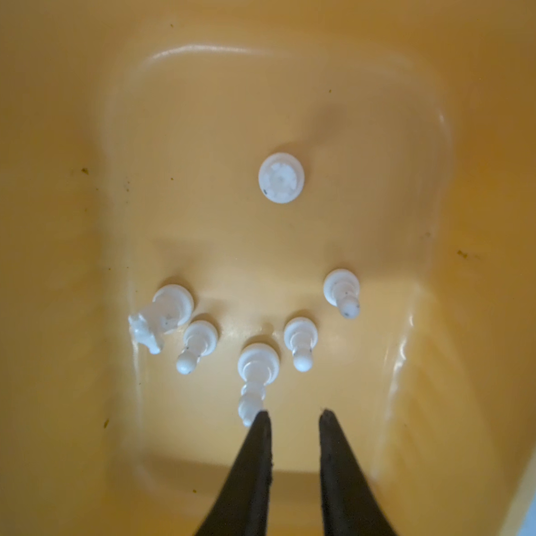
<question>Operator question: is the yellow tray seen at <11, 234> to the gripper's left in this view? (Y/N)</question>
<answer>Y</answer>
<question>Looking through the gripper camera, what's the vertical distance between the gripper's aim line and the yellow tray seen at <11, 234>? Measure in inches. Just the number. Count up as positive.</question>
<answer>2.1</answer>
